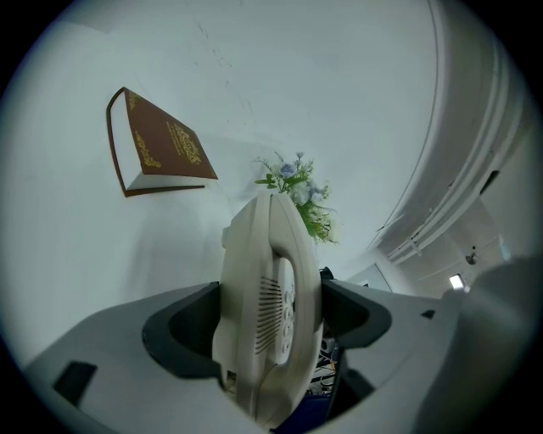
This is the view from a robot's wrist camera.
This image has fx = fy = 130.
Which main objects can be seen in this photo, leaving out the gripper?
A book, a bunch of flowers and a cream-coloured telephone can be seen.

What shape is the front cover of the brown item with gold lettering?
The front cover is rectangular.

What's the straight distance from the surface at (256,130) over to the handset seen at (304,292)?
399 mm.

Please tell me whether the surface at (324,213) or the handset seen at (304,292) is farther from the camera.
The surface at (324,213).

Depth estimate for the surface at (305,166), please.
368 mm.

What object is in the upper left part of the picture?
It is a thick brown hardcover book with gold lettering.

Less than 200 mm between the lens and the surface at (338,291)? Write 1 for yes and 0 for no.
1

